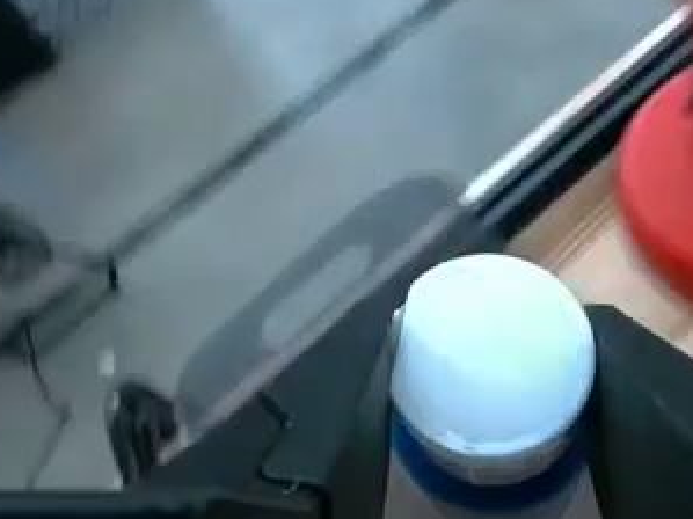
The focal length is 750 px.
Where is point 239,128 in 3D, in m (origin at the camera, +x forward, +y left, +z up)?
(1.969, 0.272, 0.342)

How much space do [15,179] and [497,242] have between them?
7.073 feet

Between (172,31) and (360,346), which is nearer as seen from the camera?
(360,346)

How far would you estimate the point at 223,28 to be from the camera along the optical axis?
2.293 metres

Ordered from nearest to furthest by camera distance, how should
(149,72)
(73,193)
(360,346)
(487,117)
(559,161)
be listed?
1. (360,346)
2. (559,161)
3. (487,117)
4. (73,193)
5. (149,72)

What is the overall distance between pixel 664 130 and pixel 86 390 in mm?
1526

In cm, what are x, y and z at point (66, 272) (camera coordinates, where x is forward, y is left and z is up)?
(188.0, 67.1, -2.8)

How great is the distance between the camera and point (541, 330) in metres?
0.093

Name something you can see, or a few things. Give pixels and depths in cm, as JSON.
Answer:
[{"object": "white cap", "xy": [494, 344], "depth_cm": 9.3}]

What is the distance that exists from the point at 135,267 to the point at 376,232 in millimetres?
1585

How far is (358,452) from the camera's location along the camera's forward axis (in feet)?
0.252

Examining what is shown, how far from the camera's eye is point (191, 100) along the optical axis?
6.996ft

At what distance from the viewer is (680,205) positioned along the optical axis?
312 mm

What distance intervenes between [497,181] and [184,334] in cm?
134.0

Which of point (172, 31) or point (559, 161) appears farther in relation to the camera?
point (172, 31)

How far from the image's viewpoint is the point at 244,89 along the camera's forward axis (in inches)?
81.48

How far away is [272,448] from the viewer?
6.7 centimetres

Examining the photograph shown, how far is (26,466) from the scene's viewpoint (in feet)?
5.251
